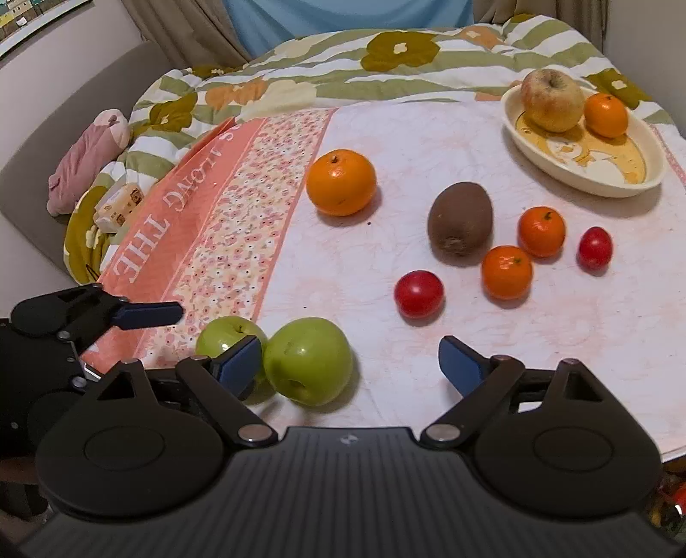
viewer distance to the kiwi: 21 centimetres
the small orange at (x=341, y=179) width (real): 6 centimetres
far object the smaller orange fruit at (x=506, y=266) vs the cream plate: The cream plate
